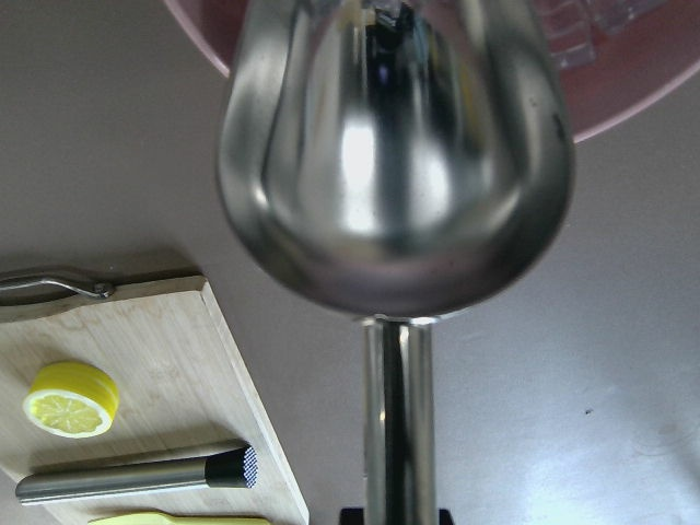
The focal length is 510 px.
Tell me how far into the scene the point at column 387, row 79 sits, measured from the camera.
12.0 centimetres
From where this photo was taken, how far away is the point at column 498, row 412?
43.0 centimetres
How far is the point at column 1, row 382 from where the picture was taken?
36.0 centimetres
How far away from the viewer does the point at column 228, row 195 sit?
13.5 centimetres
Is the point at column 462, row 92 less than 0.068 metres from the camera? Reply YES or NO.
NO
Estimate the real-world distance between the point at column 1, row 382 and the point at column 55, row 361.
5.1 centimetres
